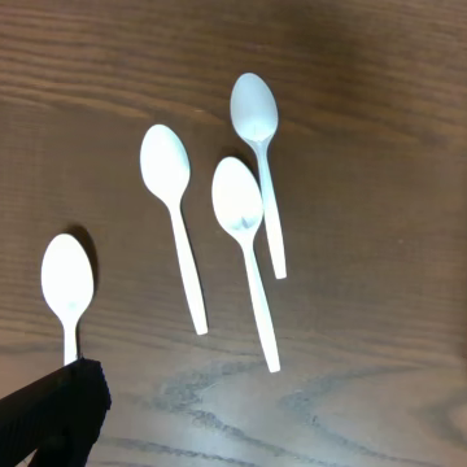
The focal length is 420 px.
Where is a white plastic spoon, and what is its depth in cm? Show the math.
Pixel: (252, 103)
Opposite edges: (247, 73), (281, 277)
Size in the image = sqrt((281 - 247)^2 + (277 - 73)^2) = 207 px
Actual size ≈ 16.9 cm
Depth = focal length * actual size / size in the image = 420 * 16.9 / 207 = 34.3 cm
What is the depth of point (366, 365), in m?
0.33
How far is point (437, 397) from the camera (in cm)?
33.4
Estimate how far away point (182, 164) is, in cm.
33.1
